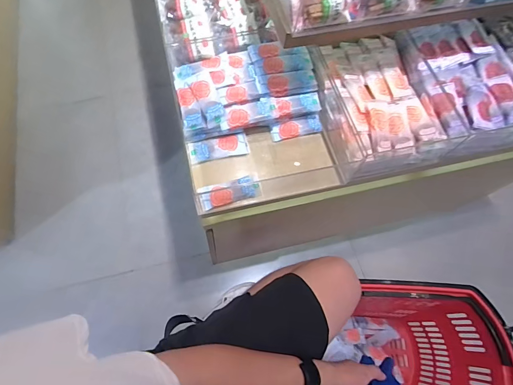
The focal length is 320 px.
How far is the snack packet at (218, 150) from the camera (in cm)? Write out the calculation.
Edges: (188, 154), (247, 142)
Real size ≈ 12.2 cm
Apparent size = √((247 − 188)² + (154 − 142)²) = 60 px
Distance = focal length × real size ÷ apparent size = 320 × 12.2 ÷ 60 = 65.1 cm
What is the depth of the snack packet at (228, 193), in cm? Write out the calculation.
Edges: (198, 200), (259, 185)
Real size ≈ 11.9 cm
Apparent size = √((259 − 198)² + (200 − 185)²) = 63 px
Distance = focal length × real size ÷ apparent size = 320 × 11.9 ÷ 63 = 60.4 cm
